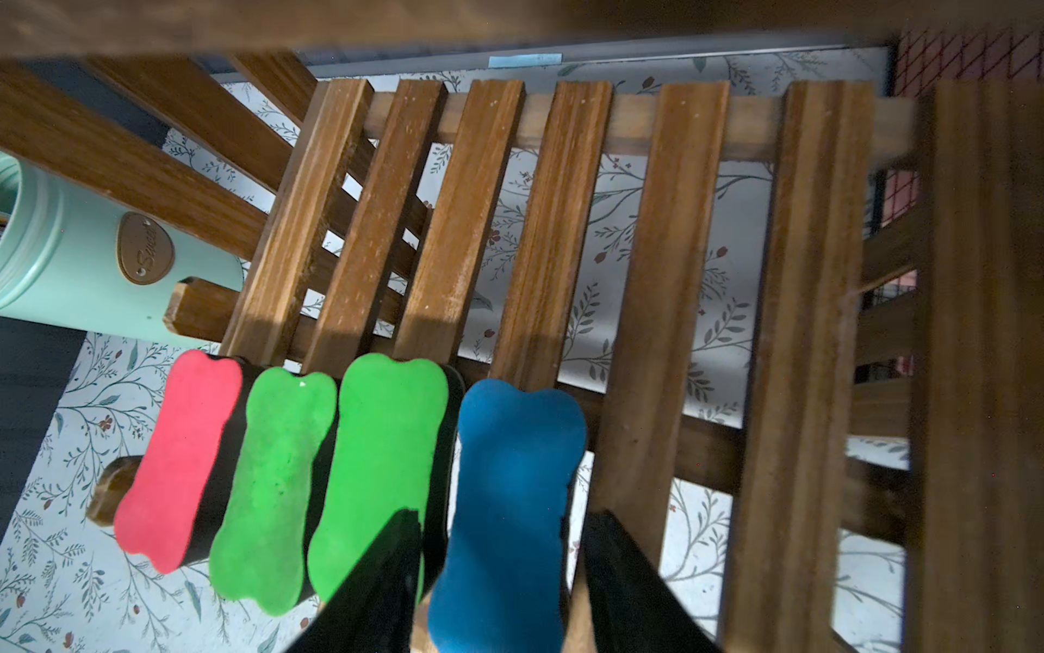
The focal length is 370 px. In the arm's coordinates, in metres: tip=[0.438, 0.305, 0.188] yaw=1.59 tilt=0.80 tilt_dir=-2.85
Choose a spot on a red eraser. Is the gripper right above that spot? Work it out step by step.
Red eraser: at (154, 524)
Spot straight below the gripper: (513, 523)
Gap right in the image ≈ -0.133 m
Gap up in the image ≈ -0.008 m
Image right, in the arm's axes = (cos(yaw), sin(yaw)) = (cos(1.59), sin(1.59)) = (-0.019, 1.000)
Image up, in the arm's axes = (-sin(yaw), cos(yaw)) = (-1.000, -0.019)
Move = gap right × image right + gap up × image up = -0.133 × (-0.019, 1.000) + (-0.008) × (-1.000, -0.019) = (0.011, -0.133) m
Goal = tip + move = (0.438, 0.305) + (0.011, -0.133) = (0.449, 0.172) m
Length of the move = √(0.011² + (-0.133)²) = 0.133 m
Lined up (within 0.02 m)? 0.133 ≥ 0.02, so no
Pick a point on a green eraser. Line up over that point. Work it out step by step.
Green eraser: at (291, 404)
Spot straight below the gripper: (513, 523)
Gap right in the image ≈ -0.079 m
Gap up in the image ≈ 0.031 m
Image right, in the arm's axes = (cos(yaw), sin(yaw)) = (cos(1.59), sin(1.59)) = (-0.019, 1.000)
Image up, in the arm's axes = (-sin(yaw), cos(yaw)) = (-1.000, -0.019)
Move = gap right × image right + gap up × image up = -0.079 × (-0.019, 1.000) + 0.031 × (-1.000, -0.019) = (-0.029, -0.080) m
Goal = tip + move = (0.438, 0.305) + (-0.029, -0.080) = (0.409, 0.225) m
Length of the move = √((-0.029)² + (-0.080)²) = 0.085 m
Already lined up (within 0.02 m)? 0.085 ≥ 0.02, so no
